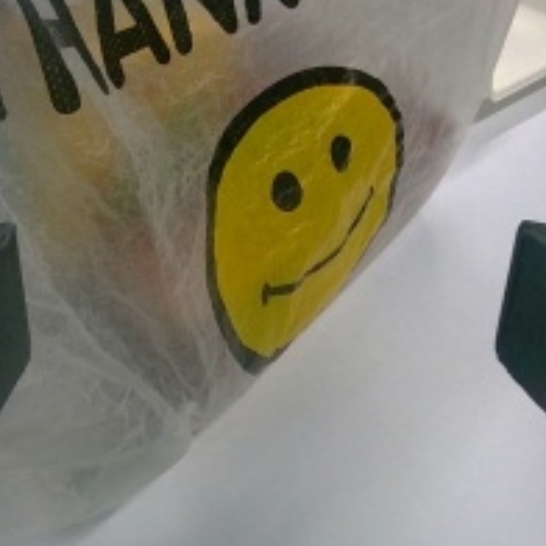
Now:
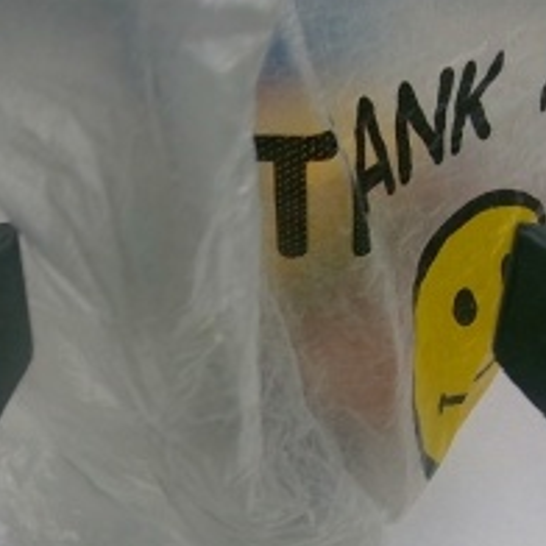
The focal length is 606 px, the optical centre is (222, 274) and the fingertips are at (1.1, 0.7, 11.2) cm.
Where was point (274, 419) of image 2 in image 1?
[36, 307]
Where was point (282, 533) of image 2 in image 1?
[64, 429]
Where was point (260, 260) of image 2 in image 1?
out of view
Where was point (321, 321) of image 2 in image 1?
[54, 195]
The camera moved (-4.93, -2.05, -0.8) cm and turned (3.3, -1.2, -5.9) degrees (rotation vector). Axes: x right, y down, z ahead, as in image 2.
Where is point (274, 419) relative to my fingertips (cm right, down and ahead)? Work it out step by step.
Match in image 1: (36, 307)
Lens distortion: small
With the camera's turn undone = (36, 307) rotated by (-3.3, 1.2, 5.9) degrees = (45, 323)
Disparity in x = 45 - 274 = -229 px
Pixels from centre = 45 - 222 = -177 px
Depth = (focal length · move right - pixels from centre · move ahead) / disparity = (606 · (-4.93) - (-177) · (-0.8)) / (-229) = (-2987.58 - 141.6) / (-229) = -3129.18 / (-229) = 13.7 cm
Right of the camera = (x - centre x) · depth / focal length = (274 - 222) · 13.7 / 606 = 1.2 cm
Down from the camera = (y - centre y) · depth / focal length = (419 - 274) · 13.7 / 606 = 3.3 cm
Offset = (right, down, depth) - fingertips = (1.2, 3.3, 13.7) - (1.1, 0.7, 11.2) = (0.1, 2.6, 2.5) cm
Between the fingers? no
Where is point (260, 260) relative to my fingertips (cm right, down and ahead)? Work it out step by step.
Match in image 1: out of view, so can't triangulate
Depth ≈ 10.9 cm
Right of the camera = (x - centre x) · depth / focal length = (260 - 222) · 10.9 / 606 = 0.7 cm
Down from the camera = (y - centre y) · depth / focal length = (260 - 274) · 10.9 / 606 = -0.3 cm
Offset = (right, down, depth) - fingertips = (0.7, -0.3, 10.9) - (1.1, 0.7, 11.2) = (-0.4, -1.0, -0.3) cm
Between the fingers? yes
